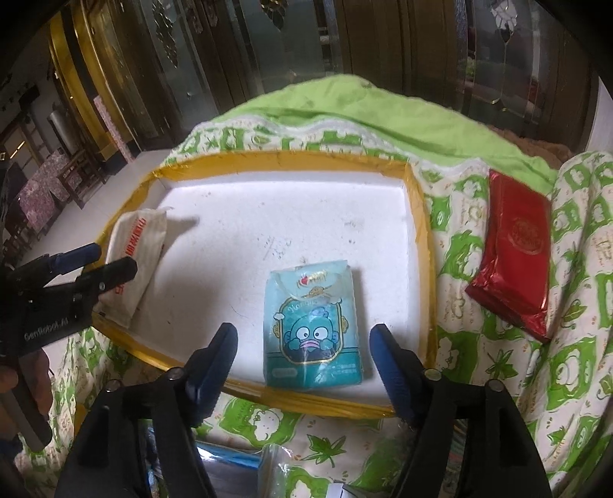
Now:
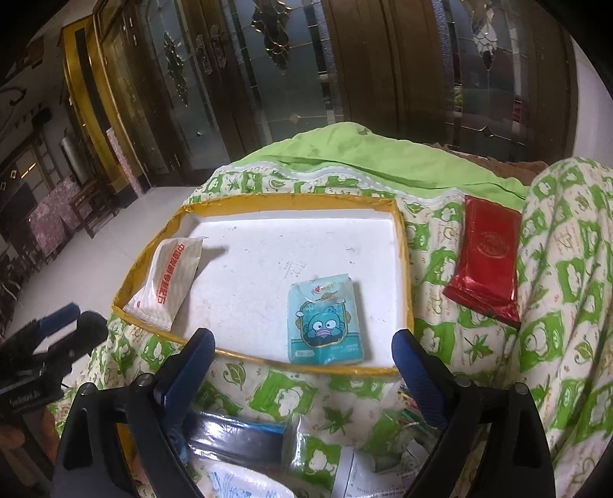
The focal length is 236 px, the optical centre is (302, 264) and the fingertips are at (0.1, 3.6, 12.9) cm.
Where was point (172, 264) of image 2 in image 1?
[133, 243]
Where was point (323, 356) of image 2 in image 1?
[309, 378]
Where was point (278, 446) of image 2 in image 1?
[252, 481]
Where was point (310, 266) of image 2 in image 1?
[297, 244]
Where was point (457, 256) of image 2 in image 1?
[483, 244]
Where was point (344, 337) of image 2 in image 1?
[338, 354]
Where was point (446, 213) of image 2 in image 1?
[469, 188]
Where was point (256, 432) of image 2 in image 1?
[227, 465]
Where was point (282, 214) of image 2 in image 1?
[265, 177]
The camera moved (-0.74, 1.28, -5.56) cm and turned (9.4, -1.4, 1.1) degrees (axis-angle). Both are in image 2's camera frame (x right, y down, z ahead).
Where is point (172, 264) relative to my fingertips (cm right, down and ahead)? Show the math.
In image 1: (133, 243)
Lens distortion: too large to triangulate
Depth by eye: about 24.0 cm
Right of the camera: about -14.9 cm
Down from the camera: about 0.0 cm
From the fingertips = (right, down, depth) - fingertips = (-14.9, 0.0, 24.0) - (0.1, 3.6, 12.9) = (-15.0, -3.6, 11.1) cm
Between the fingers? no
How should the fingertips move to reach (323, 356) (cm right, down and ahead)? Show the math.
In image 1: (309, 378)
Lens distortion: small
With the camera's turn undone = (309, 378) rotated by (-9.4, 1.4, -1.1) degrees = (319, 430)
Shift in y = 430 - 356 = 74 px
Pixels from centre = 430 - 264 = 166 px
Depth = (focal length * move down - pixels from centre * move ahead) / shift = (236 * 1.28 - 166 * (-5.56)) / 74 = (302.08 - (-922.96)) / 74 = 1225.04 / 74 = 16.6 cm
Right of the camera: about 1.5 cm
Down from the camera: about 6.9 cm
From the fingertips = (right, down, depth) - fingertips = (1.5, 6.9, 16.6) - (0.1, 3.6, 12.9) = (1.4, 3.3, 3.7) cm
Between the fingers? no
